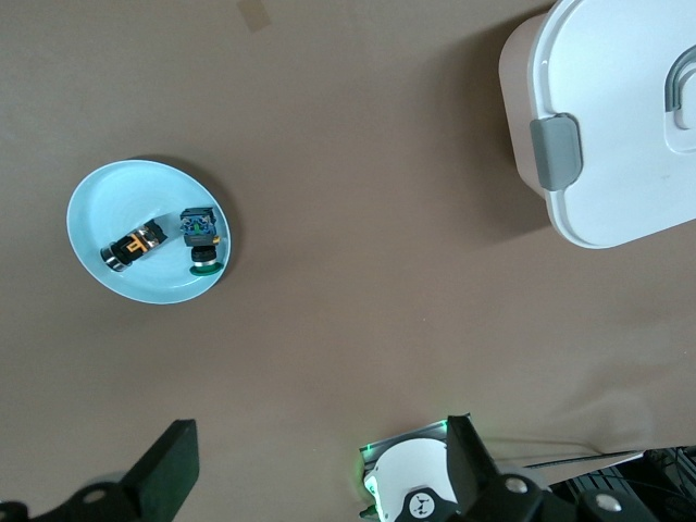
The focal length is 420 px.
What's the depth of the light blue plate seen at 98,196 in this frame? 48.8 cm
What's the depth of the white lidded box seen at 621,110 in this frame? 34.8 cm
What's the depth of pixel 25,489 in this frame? 68.7 cm
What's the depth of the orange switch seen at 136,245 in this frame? 49.1 cm
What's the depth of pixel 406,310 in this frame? 60.1 cm
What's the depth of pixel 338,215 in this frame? 52.8 cm
